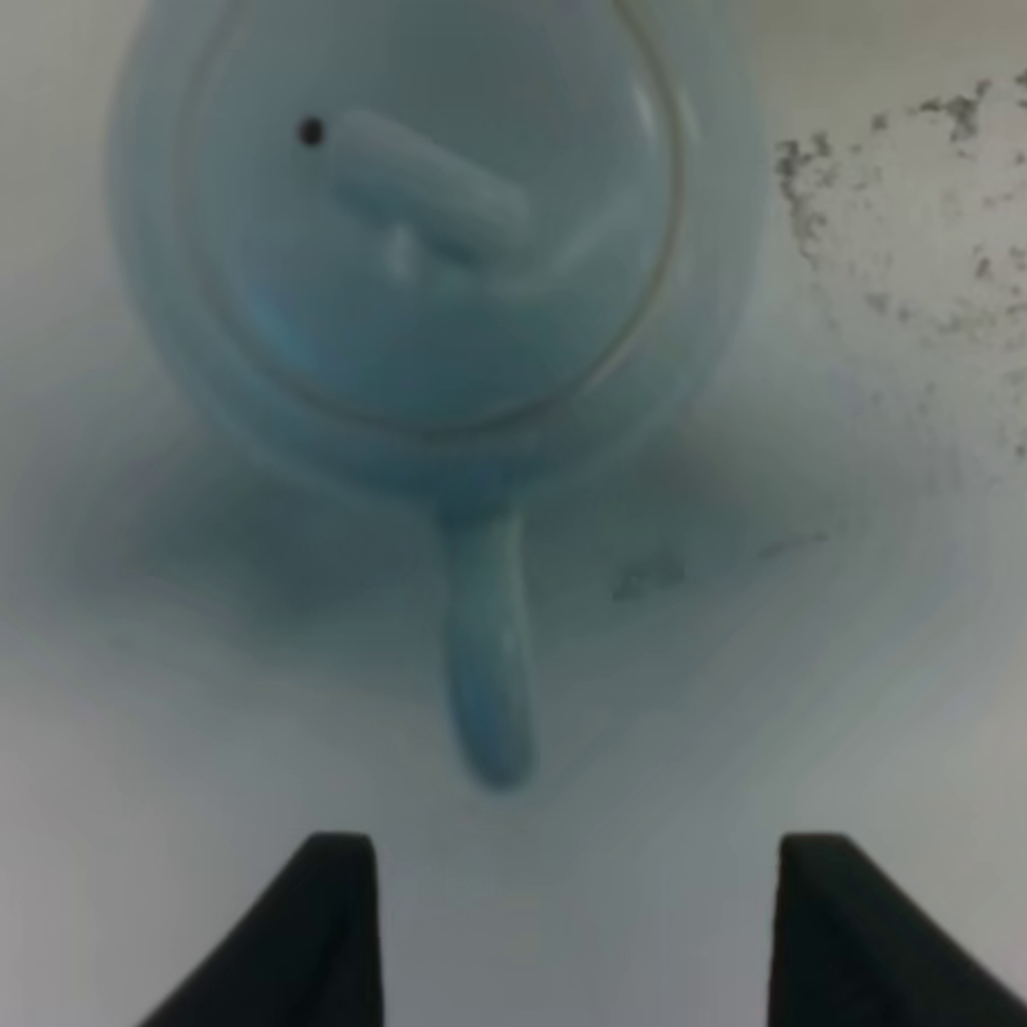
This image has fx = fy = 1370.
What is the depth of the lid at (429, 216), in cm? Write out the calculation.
True span ≈ 7.3 cm
Edge pixels: (176, 216), (676, 216)
Span in pixels = 676 − 176 = 500 px
Depth = focal length × true span ÷ span in pixels = 1370 × 7.3 ÷ 500 = 20.0 cm
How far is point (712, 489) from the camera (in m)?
0.21
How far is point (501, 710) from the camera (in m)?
0.22
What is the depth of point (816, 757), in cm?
22.0
